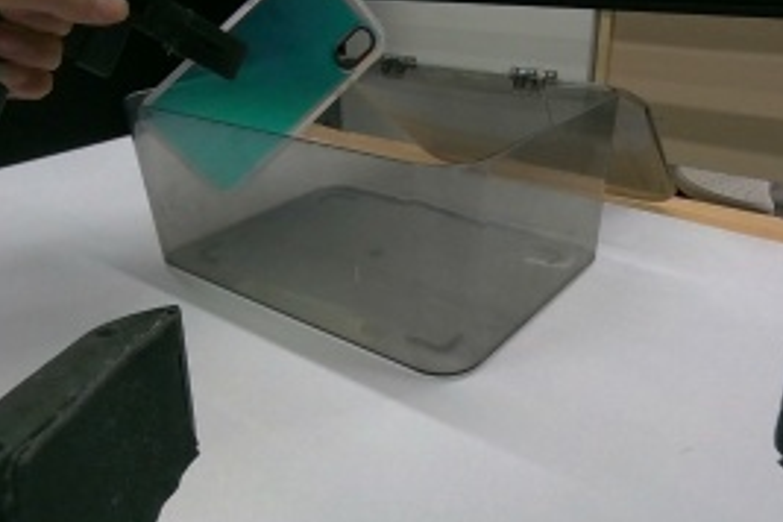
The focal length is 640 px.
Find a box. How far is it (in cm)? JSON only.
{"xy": [400, 224], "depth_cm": 25.3}
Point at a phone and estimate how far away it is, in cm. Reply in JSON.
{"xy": [306, 24], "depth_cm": 37.7}
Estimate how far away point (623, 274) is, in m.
0.366
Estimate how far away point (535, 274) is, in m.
0.308
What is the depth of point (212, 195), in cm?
32.4
